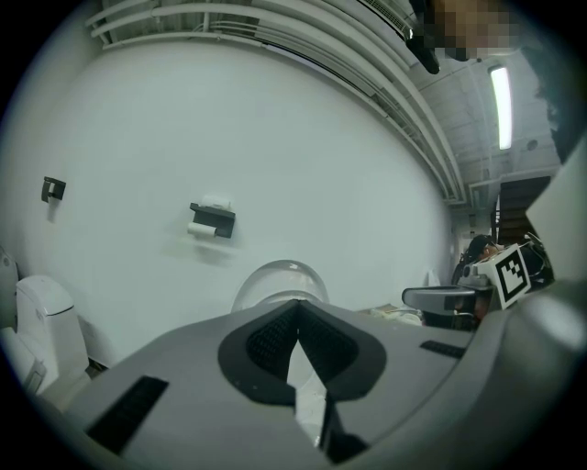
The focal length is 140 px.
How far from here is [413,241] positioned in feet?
4.05

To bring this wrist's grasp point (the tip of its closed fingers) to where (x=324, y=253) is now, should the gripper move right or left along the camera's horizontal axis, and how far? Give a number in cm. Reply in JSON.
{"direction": "right", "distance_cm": 14.8}

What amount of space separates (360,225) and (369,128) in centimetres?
98.4

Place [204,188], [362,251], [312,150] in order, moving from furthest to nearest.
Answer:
1. [362,251]
2. [312,150]
3. [204,188]

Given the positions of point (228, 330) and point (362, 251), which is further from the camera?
point (362, 251)

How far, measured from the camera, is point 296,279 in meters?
0.47

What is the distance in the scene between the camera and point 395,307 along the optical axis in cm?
91.5

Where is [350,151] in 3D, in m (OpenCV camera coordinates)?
(0.400, -0.605, 0.874)

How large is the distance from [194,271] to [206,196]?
30.7 cm

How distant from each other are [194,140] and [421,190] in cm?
239.7

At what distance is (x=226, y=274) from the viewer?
54.2cm

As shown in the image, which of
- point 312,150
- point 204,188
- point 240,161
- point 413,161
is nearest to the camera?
point 204,188

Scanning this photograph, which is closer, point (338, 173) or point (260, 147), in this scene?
point (260, 147)

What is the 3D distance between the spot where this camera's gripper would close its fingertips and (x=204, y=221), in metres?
0.56

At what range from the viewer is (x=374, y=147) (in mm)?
1014

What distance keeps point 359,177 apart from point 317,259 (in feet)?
2.13

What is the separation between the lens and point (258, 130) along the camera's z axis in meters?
0.61

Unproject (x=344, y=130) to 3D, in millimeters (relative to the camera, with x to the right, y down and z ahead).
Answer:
(367, -781, 867)

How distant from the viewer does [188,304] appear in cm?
46.7

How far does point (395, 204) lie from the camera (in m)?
1.09

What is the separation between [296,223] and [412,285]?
1543mm

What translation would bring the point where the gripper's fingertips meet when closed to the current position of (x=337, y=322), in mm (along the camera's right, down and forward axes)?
(16, -2, -39)

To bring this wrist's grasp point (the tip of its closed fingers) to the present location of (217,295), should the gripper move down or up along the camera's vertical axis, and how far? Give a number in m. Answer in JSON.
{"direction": "down", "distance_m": 0.206}

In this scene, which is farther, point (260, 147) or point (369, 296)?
point (369, 296)

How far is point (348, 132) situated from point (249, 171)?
835 millimetres

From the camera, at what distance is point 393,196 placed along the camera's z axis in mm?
1079

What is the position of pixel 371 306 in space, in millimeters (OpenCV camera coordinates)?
(570, 541, 904)
